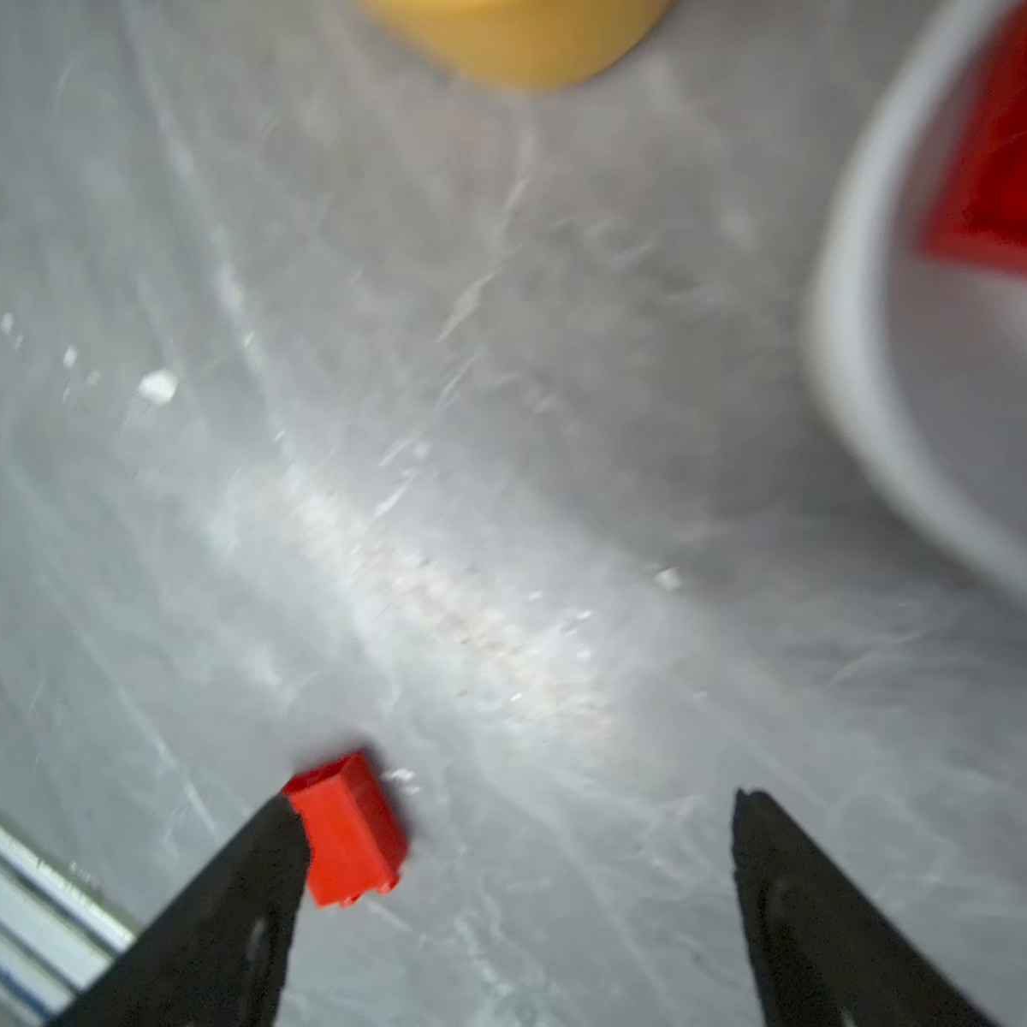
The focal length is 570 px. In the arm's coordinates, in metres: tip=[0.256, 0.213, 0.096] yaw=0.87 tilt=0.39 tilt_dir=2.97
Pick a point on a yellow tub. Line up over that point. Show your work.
Yellow tub: pixel (528, 44)
Where the gripper would land: (558, 639)
Error right in the picture ≈ -0.005 m
Error up in the picture ≈ 0.136 m
Picture right, in the arm's axes = (cos(yaw), sin(yaw)) = (cos(0.87), sin(0.87)) = (0.645, 0.764)
Picture up, in the arm's axes = (-sin(yaw), cos(yaw)) = (-0.764, 0.645)
Move = error right × picture right + error up × picture up = -0.005 × (0.645, 0.764) + 0.136 × (-0.764, 0.645) = (-0.107, 0.084) m
Goal = tip + move = (0.256, 0.213) + (-0.107, 0.084) = (0.149, 0.297) m
Length of the move = √((-0.107)² + 0.084²) = 0.136 m
Lined up to begin with (within 0.02 m)? 0.136 ≥ 0.02, so no
